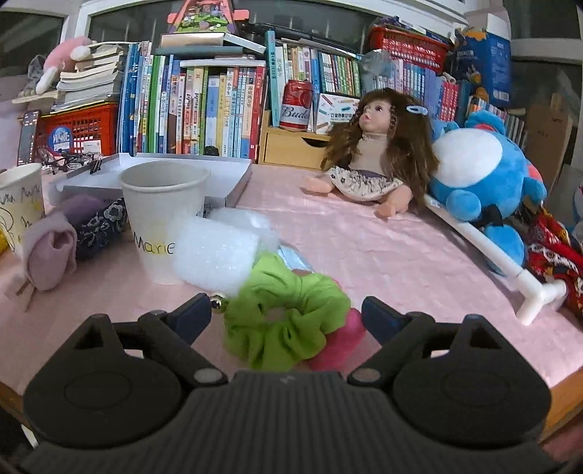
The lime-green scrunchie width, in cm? Roughly 6.2 cm.
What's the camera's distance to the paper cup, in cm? I'd estimate 17.8 cm.
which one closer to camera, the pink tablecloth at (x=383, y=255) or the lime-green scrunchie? The lime-green scrunchie is the nearer one.
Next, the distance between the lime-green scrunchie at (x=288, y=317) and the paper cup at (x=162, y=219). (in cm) Best guess: 11.0 cm.
